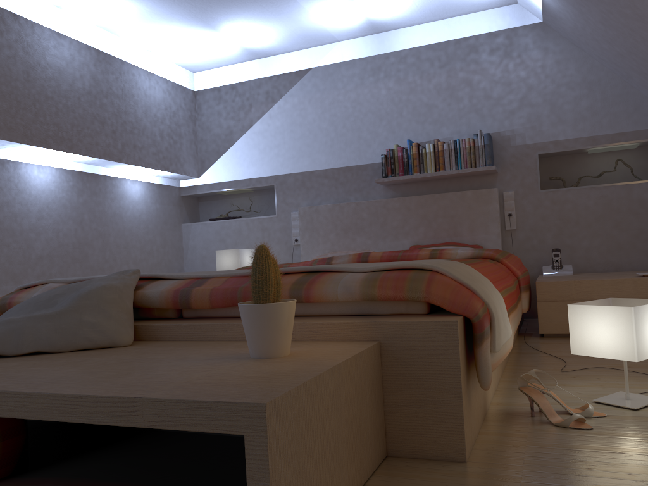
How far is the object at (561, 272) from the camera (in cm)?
393.0
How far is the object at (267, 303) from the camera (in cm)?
138.1
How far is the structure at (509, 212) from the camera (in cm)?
425.4
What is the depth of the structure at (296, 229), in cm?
493.0
